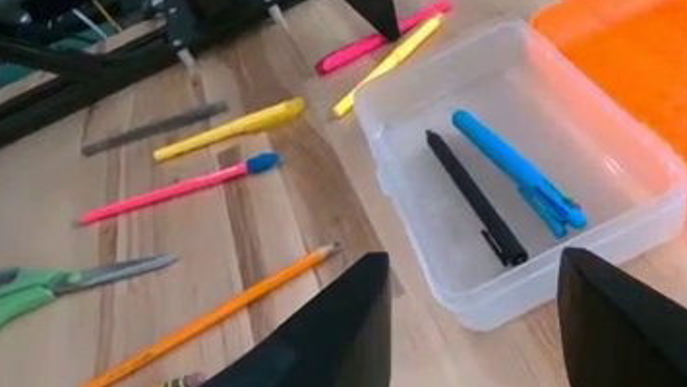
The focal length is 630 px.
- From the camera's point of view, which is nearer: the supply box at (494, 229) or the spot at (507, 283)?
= spot at (507, 283)
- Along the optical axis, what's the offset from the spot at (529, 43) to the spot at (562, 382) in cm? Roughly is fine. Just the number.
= -15
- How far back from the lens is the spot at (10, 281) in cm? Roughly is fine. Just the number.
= 49
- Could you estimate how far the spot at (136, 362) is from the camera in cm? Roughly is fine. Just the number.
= 38
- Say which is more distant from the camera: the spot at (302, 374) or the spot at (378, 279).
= spot at (378, 279)
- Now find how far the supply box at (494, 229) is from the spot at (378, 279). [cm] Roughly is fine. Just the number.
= 26
